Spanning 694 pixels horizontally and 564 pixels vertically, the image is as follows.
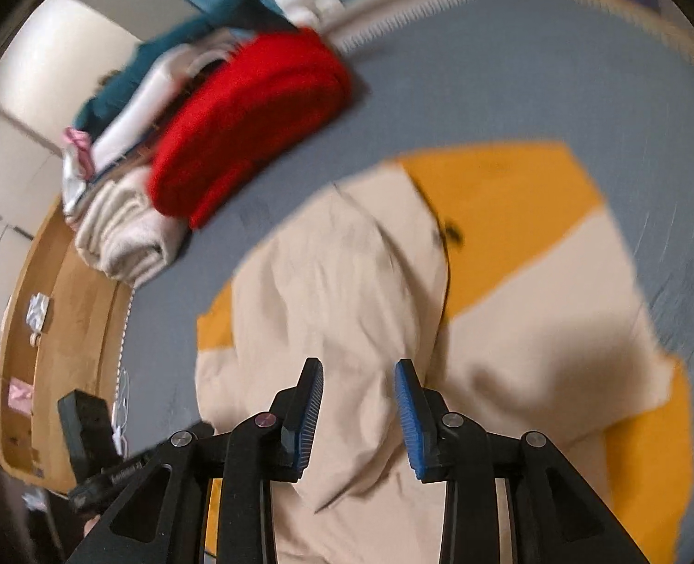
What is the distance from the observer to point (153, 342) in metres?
0.677

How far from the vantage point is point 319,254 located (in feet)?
0.927

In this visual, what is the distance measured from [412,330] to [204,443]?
16.5cm

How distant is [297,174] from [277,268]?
0.269 meters

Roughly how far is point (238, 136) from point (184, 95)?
0.689 feet

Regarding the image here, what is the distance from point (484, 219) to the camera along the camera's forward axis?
23.2 cm

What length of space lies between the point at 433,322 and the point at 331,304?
0.088 meters

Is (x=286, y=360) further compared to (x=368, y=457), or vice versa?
(x=286, y=360)

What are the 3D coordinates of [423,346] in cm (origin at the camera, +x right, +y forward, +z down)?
(5.9, 21.2, 5.0)

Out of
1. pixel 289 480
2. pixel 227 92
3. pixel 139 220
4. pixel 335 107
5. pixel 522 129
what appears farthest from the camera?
pixel 139 220

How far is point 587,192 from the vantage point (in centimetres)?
17.6

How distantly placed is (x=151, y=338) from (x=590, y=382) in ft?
3.120

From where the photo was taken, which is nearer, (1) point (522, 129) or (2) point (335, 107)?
(1) point (522, 129)

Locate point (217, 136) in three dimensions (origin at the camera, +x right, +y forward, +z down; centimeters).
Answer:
(-26.3, 48.0, -29.4)

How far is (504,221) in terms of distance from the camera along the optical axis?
218 mm

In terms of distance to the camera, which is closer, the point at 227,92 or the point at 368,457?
the point at 368,457

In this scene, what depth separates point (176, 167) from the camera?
0.515 meters

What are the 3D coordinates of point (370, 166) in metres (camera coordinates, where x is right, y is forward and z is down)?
(0.033, 0.389, -0.168)

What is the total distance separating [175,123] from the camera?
489 millimetres

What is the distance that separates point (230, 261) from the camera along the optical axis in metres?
0.542

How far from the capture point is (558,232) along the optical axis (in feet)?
0.606

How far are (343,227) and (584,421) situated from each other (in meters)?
0.271

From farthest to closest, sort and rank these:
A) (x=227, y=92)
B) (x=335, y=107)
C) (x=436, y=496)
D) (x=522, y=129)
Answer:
(x=335, y=107)
(x=227, y=92)
(x=522, y=129)
(x=436, y=496)
